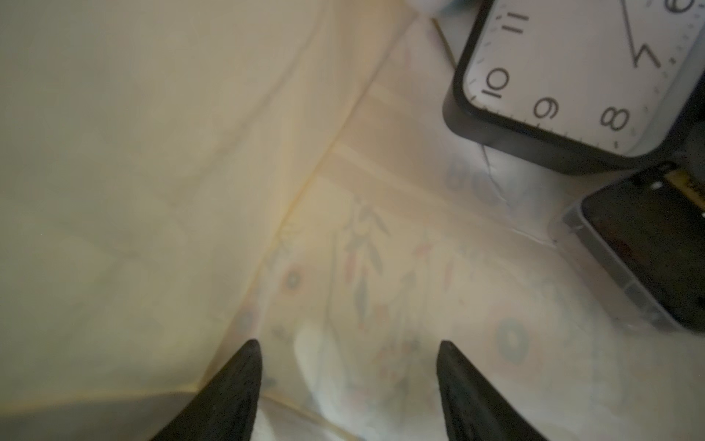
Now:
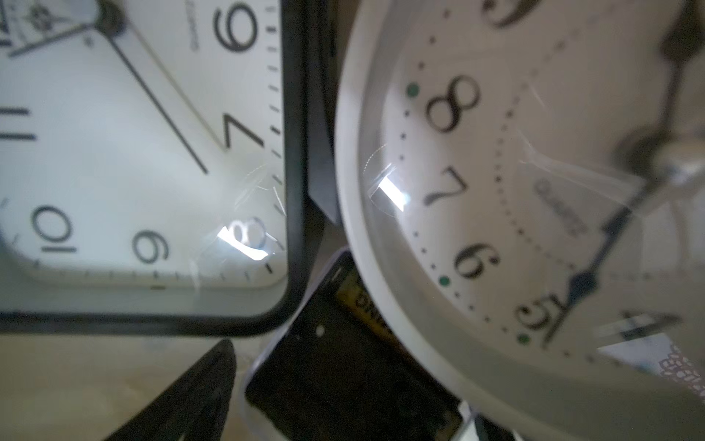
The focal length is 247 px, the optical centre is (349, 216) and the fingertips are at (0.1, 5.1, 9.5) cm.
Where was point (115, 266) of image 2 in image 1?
[515, 113]
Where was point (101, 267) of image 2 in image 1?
[507, 111]
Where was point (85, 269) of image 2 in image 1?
[497, 109]
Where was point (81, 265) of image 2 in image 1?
[497, 106]
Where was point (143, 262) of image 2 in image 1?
[535, 116]
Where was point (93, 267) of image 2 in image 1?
[503, 109]
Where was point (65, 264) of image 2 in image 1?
[488, 103]
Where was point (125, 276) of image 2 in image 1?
[518, 120]
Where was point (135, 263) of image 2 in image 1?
[530, 115]
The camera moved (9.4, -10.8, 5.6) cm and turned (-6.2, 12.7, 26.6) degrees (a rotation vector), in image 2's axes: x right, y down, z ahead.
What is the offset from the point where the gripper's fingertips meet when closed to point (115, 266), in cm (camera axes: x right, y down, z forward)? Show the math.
Same point in image 1: (515, 113)
Lens distortion: small
Without the rotation = (515, 113) rotated by (6.2, -12.7, -26.6) degrees = (389, 41)
Disparity in x = 389 − 115 = 274 px
Pixels from centre = 389 − 349 = 40 px
Depth = (focal length × move right − pixels from centre × move ahead) ÷ disparity = (247 × 9.4 − 40 × 5.6) ÷ 274 = (2321.8 − 224) ÷ 274 = 2097.8 ÷ 274 = 7.7 cm
Right of the camera = (x − centre x) × depth ÷ focal length = (115 − 349) × 7.7 ÷ 247 = -7.3 cm
Down from the camera = (y − centre y) × depth ÷ focal length = (266 − 216) × 7.7 ÷ 247 = 1.6 cm
Offset = (right, down, depth) − fingertips = (-7.3, 1.6, 7.7) − (0.1, 5.1, 9.5) = (-7.4, -3.5, -1.8) cm
Between the fingers? no
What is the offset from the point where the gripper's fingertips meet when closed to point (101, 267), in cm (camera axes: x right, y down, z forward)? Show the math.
Same point in image 1: (507, 111)
Lens distortion: small
Without the rotation = (507, 111) rotated by (6.2, -12.7, -26.6) degrees = (382, 42)
Disparity in x = 382 − 101 = 281 px
Pixels from centre = 382 − 349 = 33 px
Depth = (focal length × move right − pixels from centre × move ahead) ÷ disparity = (247 × 9.4 − 33 × 5.6) ÷ 281 = (2321.8 − 184.8) ÷ 281 = 2137 ÷ 281 = 7.6 cm
Right of the camera = (x − centre x) × depth ÷ focal length = (101 − 349) × 7.6 ÷ 247 = -7.6 cm
Down from the camera = (y − centre y) × depth ÷ focal length = (267 − 216) × 7.6 ÷ 247 = 1.6 cm
Offset = (right, down, depth) − fingertips = (-7.6, 1.6, 7.6) − (0.1, 5.1, 9.5) = (-7.7, -3.5, -1.9) cm
Between the fingers? no
